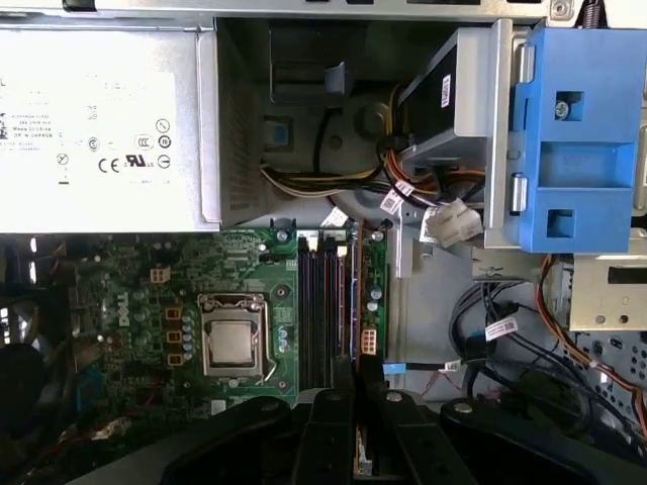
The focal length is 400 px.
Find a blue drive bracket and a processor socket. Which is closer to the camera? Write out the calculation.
Blue drive bracket: pixel (576, 118), depth ≈ 14.9 cm
Processor socket: pixel (237, 338), depth ≈ 30.6 cm
Compare the depths: 14.9 < 30.6
Closer: blue drive bracket
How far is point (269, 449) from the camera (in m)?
0.104
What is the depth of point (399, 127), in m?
0.260
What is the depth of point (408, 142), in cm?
23.4
